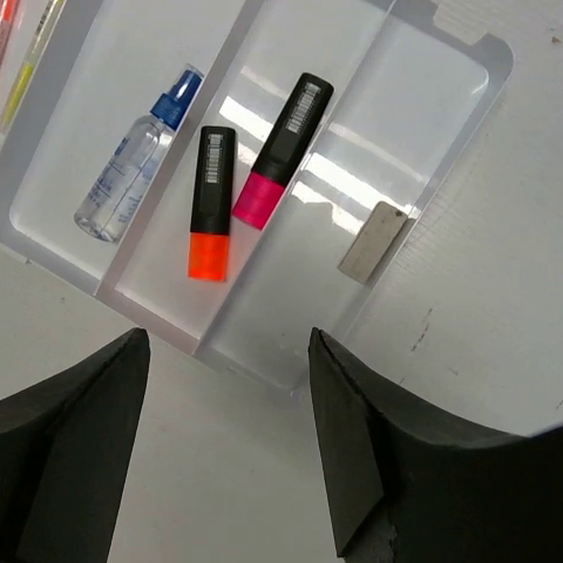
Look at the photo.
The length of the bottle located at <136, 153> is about 0.13 metres.
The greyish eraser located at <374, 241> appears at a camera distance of 0.31 metres.
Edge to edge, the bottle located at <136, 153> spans 0.03 metres.
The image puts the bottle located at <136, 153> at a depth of 0.30 metres.
